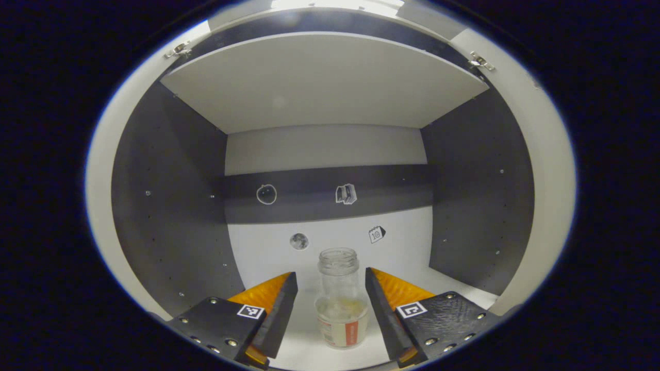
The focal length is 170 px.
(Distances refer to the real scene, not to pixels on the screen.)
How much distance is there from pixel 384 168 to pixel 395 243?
0.673 feet

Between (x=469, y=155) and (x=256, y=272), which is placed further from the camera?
(x=256, y=272)

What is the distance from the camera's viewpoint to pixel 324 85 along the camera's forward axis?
0.678ft

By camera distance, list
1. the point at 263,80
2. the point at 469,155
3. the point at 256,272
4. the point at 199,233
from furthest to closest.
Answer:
1. the point at 256,272
2. the point at 469,155
3. the point at 199,233
4. the point at 263,80

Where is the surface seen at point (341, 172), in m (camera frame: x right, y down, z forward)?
(0.024, -0.039, 0.350)

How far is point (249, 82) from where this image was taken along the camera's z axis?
0.169 m

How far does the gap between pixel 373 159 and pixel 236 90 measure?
0.318m

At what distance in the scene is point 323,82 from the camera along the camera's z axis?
0.199 metres

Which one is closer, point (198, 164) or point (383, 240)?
point (198, 164)

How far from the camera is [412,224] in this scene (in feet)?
1.200

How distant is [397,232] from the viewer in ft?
1.177

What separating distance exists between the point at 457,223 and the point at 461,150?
0.186 meters

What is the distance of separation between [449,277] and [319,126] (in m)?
0.548

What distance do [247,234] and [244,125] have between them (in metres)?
0.272

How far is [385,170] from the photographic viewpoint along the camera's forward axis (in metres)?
0.364

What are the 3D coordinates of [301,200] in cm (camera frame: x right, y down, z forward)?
(-5.9, 2.6, 33.6)

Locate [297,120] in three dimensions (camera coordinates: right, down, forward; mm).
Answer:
(-70, -166, 322)

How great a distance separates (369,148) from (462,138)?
0.721 ft

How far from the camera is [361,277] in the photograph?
338 mm

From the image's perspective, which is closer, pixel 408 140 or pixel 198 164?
pixel 198 164

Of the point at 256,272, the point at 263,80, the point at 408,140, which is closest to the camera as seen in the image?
the point at 263,80

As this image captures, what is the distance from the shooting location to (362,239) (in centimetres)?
34.6

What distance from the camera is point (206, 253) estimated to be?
0.686ft
